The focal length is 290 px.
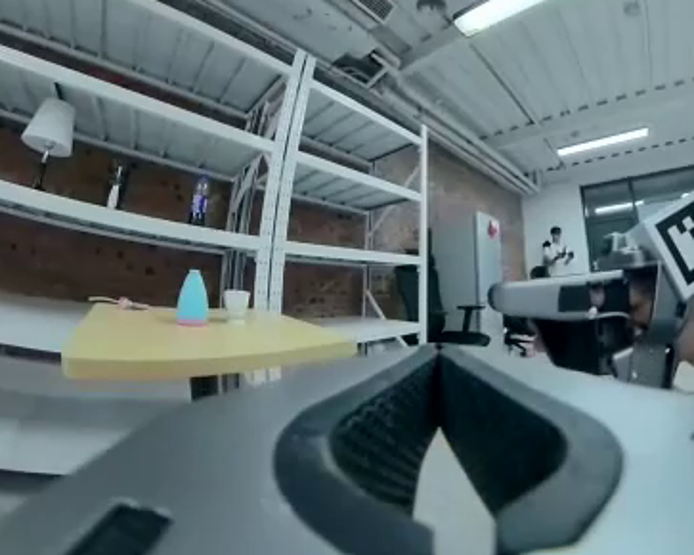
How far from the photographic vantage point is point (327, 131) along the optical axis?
1.82m

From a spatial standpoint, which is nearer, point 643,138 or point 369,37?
point 369,37

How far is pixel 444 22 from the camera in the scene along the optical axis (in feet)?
5.27

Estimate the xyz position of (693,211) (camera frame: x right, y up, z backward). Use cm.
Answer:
(24.2, 3.1, -10.8)

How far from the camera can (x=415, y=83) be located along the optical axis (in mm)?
2426

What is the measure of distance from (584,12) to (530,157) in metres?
2.91

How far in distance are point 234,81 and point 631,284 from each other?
179.2 centimetres

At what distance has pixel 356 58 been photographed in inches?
72.57

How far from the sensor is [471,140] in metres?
2.90

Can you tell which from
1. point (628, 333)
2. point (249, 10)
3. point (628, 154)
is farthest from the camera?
point (628, 154)

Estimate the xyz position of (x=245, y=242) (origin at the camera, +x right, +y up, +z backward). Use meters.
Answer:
(-0.402, 0.128, -1.181)

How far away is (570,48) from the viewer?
145.1 cm

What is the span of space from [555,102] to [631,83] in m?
0.91

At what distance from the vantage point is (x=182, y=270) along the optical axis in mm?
1618

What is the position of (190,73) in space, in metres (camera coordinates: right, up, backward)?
(-0.913, 0.994, -1.303)

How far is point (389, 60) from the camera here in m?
1.92

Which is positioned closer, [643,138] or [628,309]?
[628,309]

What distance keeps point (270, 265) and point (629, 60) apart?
134.12 inches

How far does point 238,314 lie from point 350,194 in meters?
1.19

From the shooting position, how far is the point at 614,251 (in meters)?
0.17

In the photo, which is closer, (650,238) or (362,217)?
(650,238)

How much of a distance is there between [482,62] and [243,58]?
83.01 inches

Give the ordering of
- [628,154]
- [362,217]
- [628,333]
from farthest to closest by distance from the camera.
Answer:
1. [628,154]
2. [362,217]
3. [628,333]
